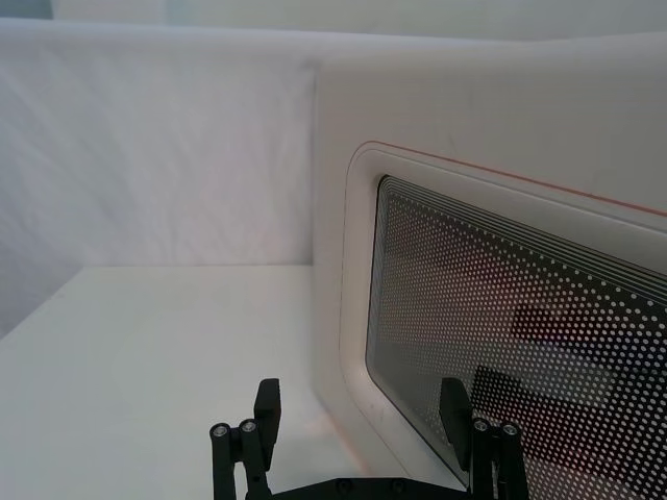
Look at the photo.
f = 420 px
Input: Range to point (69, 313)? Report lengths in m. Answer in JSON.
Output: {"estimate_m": 0.442}
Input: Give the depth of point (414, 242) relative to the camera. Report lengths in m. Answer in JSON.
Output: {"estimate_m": 0.207}
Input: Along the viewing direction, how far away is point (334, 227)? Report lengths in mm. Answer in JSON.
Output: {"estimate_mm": 257}
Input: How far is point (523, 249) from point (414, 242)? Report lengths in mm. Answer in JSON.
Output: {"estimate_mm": 63}
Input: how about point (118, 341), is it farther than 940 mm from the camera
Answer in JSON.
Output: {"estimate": false}
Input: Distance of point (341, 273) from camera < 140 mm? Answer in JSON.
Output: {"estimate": false}
